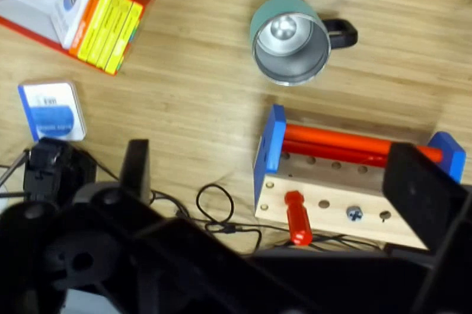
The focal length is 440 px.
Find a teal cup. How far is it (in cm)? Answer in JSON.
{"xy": [296, 39], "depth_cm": 58.7}
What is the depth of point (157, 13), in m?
0.62
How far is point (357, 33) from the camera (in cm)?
54.6
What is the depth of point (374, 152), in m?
0.65
